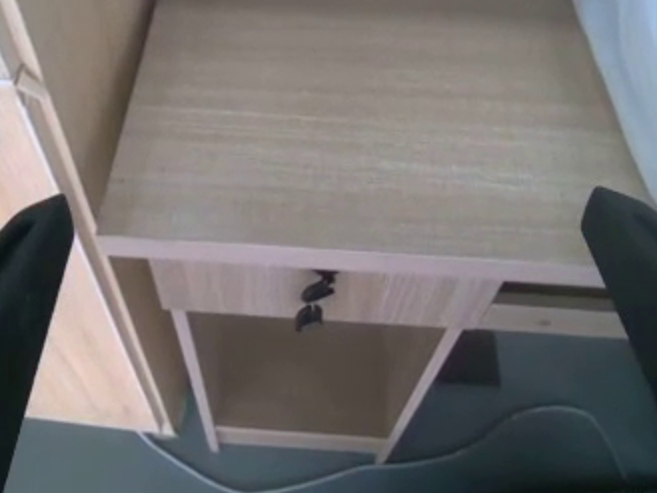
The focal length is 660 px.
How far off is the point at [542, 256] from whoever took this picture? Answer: approximately 19.8 inches
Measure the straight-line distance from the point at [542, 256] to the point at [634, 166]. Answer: approximately 5.1 inches
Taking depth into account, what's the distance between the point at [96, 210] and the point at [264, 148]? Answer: approximately 6.1 inches
